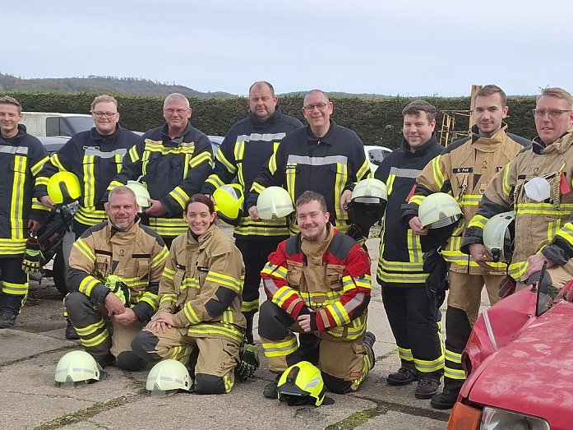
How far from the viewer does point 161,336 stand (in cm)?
525

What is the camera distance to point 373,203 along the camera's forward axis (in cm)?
509

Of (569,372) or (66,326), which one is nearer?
(569,372)

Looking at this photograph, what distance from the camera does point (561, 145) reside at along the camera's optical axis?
4.05m

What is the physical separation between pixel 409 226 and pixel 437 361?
0.96 metres

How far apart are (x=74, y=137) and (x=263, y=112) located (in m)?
1.93

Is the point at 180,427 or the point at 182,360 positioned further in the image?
the point at 182,360

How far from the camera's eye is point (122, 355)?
5.45 meters

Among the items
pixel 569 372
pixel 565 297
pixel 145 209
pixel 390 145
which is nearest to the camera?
pixel 569 372

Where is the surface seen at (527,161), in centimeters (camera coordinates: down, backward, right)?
(-31, -422, 138)

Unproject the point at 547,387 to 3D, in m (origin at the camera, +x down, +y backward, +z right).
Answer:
(0.58, -2.47, 0.88)

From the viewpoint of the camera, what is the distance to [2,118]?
6751 millimetres

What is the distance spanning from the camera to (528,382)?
2530 mm

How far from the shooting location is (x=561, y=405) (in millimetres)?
2358

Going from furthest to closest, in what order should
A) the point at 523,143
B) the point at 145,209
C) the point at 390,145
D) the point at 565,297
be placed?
the point at 390,145 > the point at 145,209 > the point at 523,143 > the point at 565,297

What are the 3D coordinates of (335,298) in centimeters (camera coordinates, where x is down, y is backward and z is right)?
(56, -495, 33)

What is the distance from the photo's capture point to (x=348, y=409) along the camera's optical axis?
15.2 feet

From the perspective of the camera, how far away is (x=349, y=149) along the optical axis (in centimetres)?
554

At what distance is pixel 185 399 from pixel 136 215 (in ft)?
5.48

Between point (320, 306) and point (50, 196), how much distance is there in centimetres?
283

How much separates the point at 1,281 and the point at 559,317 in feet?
19.8

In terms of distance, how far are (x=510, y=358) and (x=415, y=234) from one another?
226 cm

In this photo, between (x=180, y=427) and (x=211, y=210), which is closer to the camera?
(x=180, y=427)
